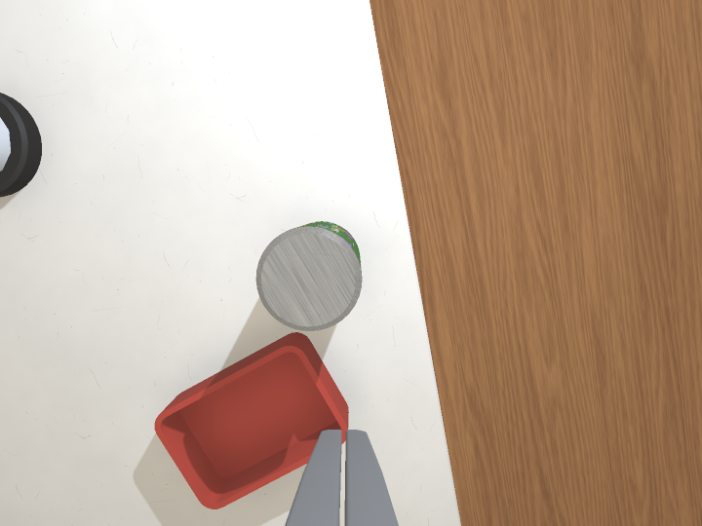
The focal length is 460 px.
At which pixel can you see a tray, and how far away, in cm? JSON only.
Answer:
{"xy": [252, 421], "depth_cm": 41.7}

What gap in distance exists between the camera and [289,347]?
0.369 meters

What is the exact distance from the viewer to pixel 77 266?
40.4cm

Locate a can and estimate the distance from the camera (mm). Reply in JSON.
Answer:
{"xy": [310, 276], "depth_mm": 280}

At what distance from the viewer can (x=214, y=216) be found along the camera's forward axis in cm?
39.8

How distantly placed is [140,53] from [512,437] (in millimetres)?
1249

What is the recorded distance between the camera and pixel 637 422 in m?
1.241

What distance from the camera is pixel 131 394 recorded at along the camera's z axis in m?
0.418

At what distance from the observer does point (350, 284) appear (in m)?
0.280

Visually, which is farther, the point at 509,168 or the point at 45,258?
the point at 509,168

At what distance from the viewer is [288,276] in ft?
0.919

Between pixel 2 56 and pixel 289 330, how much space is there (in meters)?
0.334

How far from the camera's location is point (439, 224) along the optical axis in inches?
46.58

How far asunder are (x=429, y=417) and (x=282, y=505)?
6.36 inches

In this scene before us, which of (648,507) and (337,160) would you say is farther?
(648,507)

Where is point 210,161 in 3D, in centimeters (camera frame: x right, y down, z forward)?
(-12.1, -8.7, 39.2)

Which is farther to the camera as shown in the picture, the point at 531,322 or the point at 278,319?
the point at 531,322

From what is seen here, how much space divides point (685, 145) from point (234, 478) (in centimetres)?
130.1

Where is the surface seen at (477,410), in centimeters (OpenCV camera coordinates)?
(34.3, 40.1, 124.1)
